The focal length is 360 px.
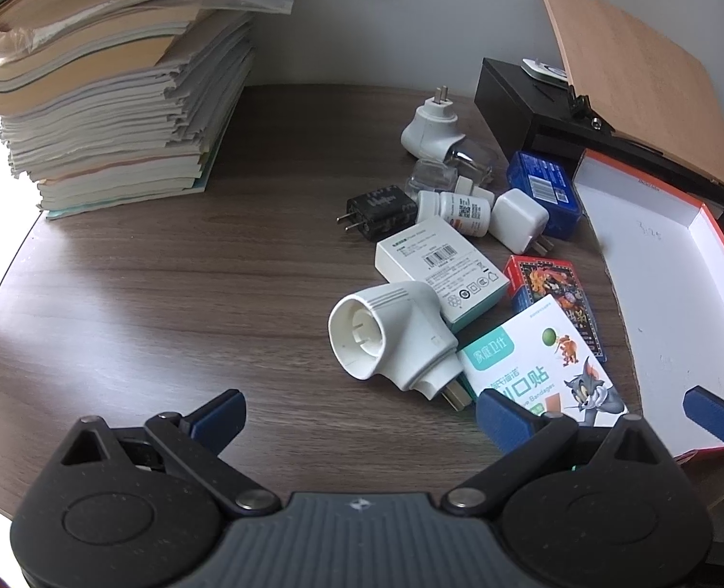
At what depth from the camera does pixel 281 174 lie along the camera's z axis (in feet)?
1.079

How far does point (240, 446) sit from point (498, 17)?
59.4cm

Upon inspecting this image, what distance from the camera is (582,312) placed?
0.229 m

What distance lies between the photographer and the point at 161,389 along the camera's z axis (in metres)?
0.198

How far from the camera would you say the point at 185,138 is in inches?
10.10

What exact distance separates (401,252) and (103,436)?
205mm

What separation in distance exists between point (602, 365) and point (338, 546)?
10.31 inches

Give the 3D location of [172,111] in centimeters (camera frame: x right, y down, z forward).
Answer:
(-14.8, -14.5, 22.6)

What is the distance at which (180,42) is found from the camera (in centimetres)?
21.9

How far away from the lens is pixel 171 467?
2.69 inches

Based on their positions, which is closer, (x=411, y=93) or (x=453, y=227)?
(x=453, y=227)

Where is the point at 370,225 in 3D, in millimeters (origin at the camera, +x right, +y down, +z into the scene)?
(6, -52, 269)

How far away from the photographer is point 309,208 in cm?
30.0

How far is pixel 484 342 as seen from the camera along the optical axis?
0.630ft

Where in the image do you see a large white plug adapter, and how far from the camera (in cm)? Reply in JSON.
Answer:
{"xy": [392, 338], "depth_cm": 17.5}

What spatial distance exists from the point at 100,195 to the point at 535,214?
407 millimetres

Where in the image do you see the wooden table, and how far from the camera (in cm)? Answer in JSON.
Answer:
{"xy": [171, 290], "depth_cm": 24.3}

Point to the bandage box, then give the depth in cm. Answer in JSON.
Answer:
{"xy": [541, 367], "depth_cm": 17.5}

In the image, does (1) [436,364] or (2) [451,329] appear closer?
(1) [436,364]

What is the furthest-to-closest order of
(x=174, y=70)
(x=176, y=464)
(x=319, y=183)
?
(x=319, y=183)
(x=174, y=70)
(x=176, y=464)
